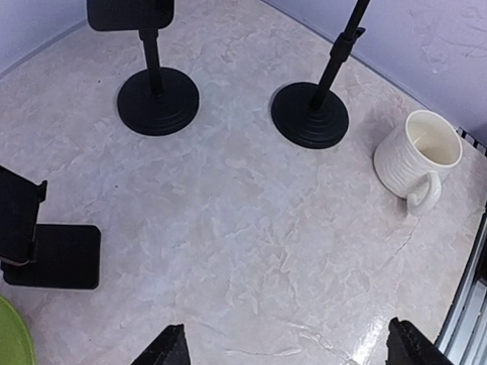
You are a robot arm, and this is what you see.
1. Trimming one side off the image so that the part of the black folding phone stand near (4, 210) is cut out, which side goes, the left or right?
left
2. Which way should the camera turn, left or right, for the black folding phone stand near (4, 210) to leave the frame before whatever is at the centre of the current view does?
right
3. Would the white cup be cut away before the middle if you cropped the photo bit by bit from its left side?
no
